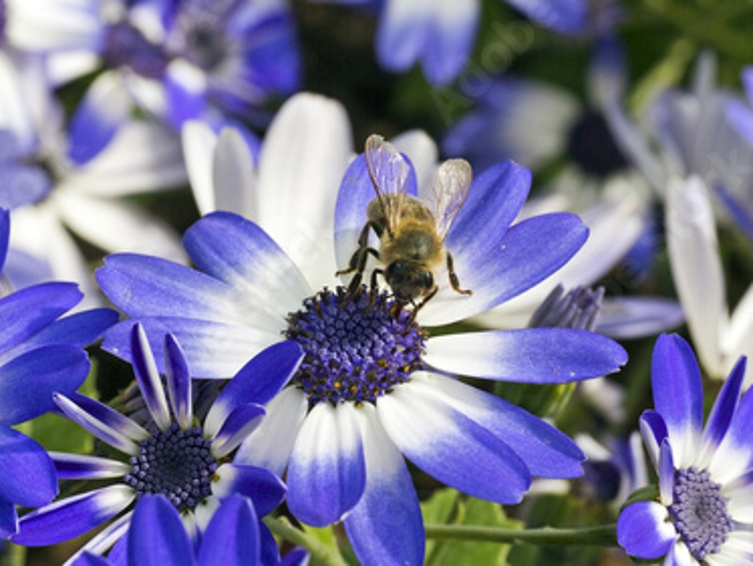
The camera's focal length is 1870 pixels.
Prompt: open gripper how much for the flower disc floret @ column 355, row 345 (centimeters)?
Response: 1.1

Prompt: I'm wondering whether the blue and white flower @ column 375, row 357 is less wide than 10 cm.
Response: Yes.

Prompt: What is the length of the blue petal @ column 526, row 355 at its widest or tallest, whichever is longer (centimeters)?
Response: 1.7

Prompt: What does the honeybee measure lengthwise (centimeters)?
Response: 1.4

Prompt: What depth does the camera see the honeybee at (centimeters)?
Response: 16.8

